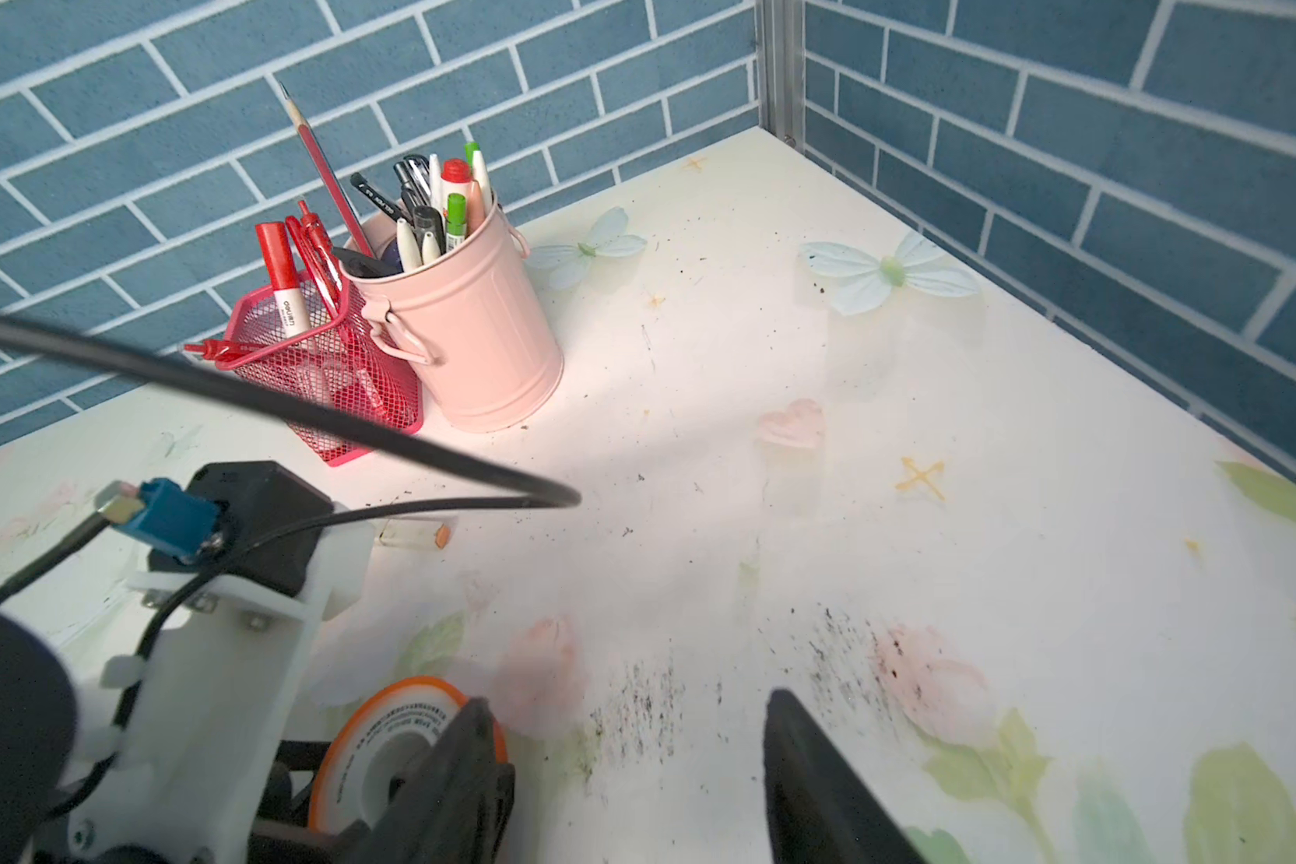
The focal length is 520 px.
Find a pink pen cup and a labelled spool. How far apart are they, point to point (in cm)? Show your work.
Pink pen cup: pixel (454, 317), depth ≈ 29.1 cm
Labelled spool: pixel (382, 745), depth ≈ 20.0 cm
Difference in the image plane ≈ 16.7 cm
Depth difference = 29.1 - 20.0 = 9.1 cm
Distance = √(difference in the image plane² + depth difference²) = √(16.7² + 9.1²) = 19.0 cm
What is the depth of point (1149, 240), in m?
0.28
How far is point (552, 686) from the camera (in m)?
0.24
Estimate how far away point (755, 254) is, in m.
0.41
